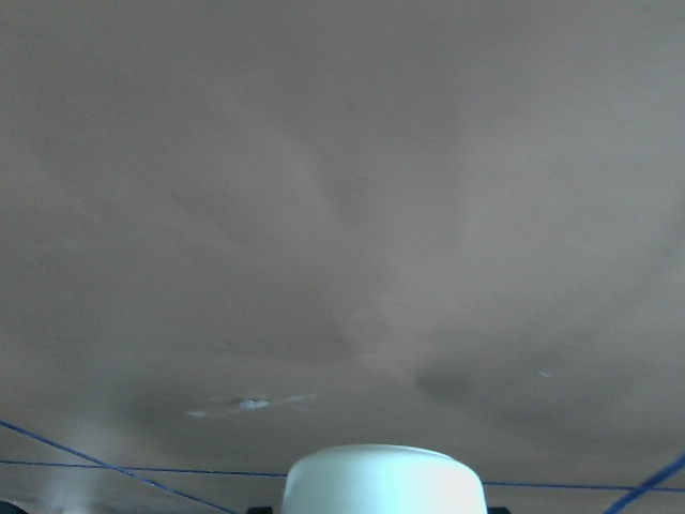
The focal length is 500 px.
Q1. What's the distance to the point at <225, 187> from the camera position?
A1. roughly 12.9cm

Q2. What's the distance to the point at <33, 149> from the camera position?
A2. roughly 12.1cm

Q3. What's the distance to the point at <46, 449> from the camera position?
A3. roughly 35.9cm

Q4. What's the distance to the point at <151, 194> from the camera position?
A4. roughly 13.3cm

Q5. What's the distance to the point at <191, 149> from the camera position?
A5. roughly 11.9cm

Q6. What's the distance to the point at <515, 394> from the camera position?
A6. roughly 23.0cm

